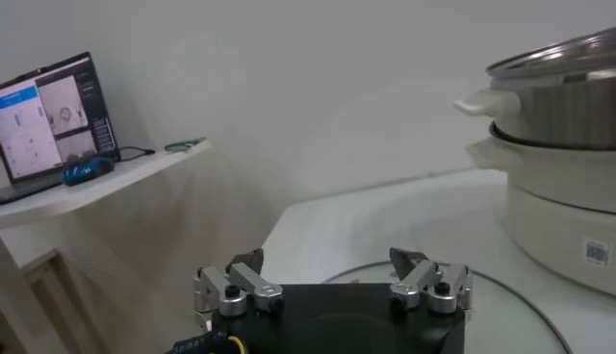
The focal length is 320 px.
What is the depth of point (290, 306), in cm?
16.3
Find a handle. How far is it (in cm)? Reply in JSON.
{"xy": [495, 103], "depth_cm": 30.5}
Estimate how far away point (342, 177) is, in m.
0.75
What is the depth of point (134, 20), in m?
0.75
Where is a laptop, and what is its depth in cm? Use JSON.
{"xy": [56, 131], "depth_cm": 79.0}
